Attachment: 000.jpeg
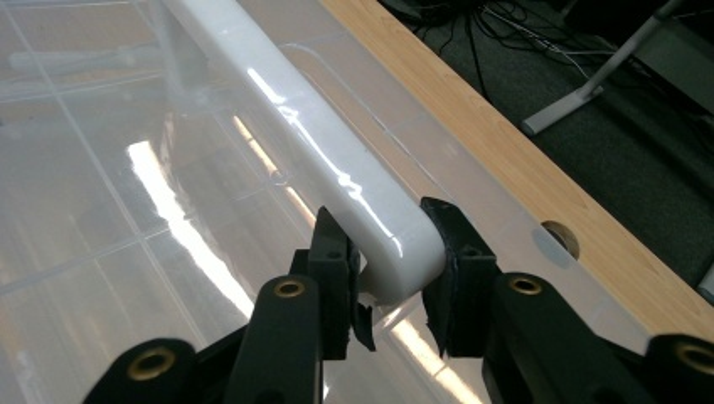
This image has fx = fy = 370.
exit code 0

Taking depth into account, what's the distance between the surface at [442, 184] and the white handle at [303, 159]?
12 inches.
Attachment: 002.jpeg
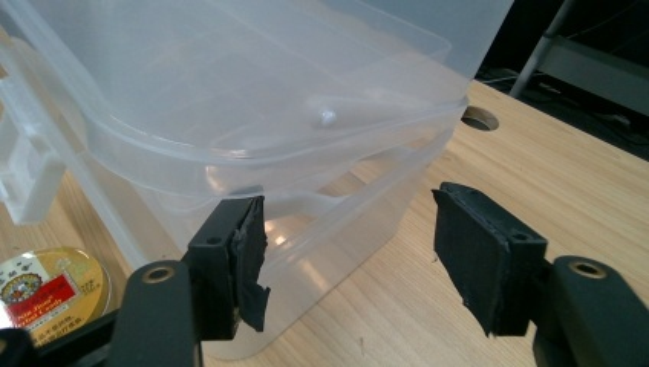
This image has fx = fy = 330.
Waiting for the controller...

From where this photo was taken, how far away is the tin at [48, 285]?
7 inches.
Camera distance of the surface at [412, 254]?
10 inches.
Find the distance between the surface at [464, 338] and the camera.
8 inches.
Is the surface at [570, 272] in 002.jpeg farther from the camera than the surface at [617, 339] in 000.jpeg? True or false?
False.
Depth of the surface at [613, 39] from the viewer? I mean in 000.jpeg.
66 inches.
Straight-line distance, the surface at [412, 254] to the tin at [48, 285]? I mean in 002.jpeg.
9 inches.
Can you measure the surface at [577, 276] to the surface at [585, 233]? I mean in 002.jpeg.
11 inches.
